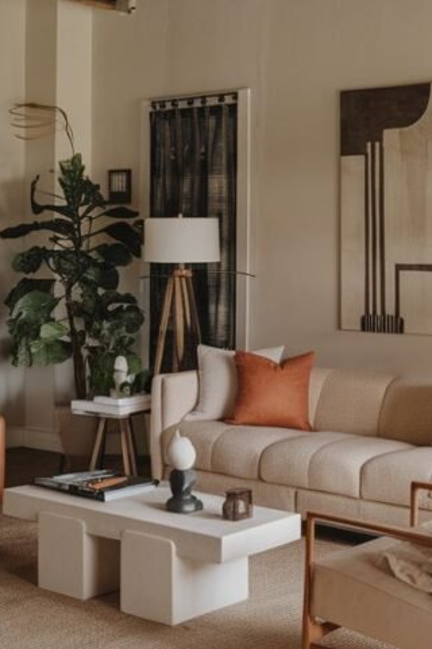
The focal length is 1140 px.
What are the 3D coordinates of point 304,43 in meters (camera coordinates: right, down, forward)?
(0.53, -1.68, 6.68)

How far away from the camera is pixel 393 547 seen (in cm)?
369

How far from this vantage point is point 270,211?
6.90m

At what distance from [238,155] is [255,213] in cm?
38

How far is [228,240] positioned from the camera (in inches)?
279

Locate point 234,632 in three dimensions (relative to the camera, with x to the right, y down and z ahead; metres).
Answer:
(0.07, 1.11, 4.21)

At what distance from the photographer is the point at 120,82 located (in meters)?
7.61

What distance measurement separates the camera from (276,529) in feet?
14.0

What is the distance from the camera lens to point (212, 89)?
714 centimetres

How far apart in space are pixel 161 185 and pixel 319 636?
4300 millimetres

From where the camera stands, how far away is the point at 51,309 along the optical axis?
697cm

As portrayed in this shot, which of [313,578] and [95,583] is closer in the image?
[313,578]

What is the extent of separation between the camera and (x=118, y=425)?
23.4 feet

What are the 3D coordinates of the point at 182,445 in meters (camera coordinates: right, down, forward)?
(-0.13, 0.47, 4.52)

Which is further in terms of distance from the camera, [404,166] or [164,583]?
[404,166]

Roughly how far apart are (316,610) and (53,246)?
449 cm

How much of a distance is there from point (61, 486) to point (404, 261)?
2451 mm

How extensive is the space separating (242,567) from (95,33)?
4506mm

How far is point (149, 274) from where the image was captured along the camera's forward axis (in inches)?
299

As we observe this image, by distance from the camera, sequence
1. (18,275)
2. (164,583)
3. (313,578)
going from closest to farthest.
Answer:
(313,578), (164,583), (18,275)

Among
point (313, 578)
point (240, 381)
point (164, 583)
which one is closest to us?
point (313, 578)

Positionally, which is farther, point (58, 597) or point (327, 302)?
point (327, 302)

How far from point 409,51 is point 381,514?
8.52 ft
